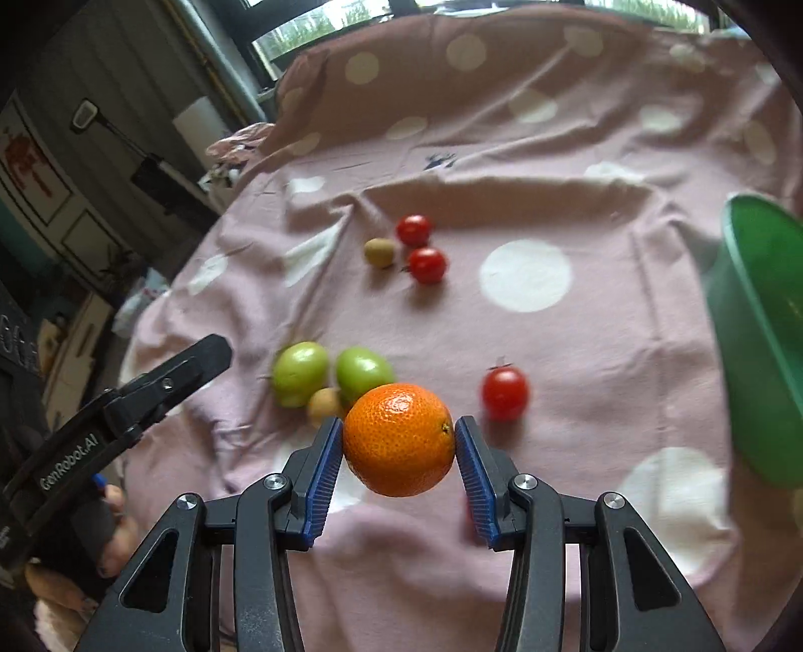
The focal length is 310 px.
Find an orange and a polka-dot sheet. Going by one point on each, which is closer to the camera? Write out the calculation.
Orange: pixel (397, 433), depth ≈ 9.9 cm
Polka-dot sheet: pixel (572, 152), depth ≈ 26.2 cm
Depths: 9.9 < 26.2
Answer: orange
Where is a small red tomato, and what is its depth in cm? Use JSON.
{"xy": [414, 229], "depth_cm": 24.1}
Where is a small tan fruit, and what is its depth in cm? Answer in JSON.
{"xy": [380, 250], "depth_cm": 23.9}
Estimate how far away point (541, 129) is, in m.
0.287
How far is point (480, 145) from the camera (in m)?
0.318
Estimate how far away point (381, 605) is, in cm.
10.5
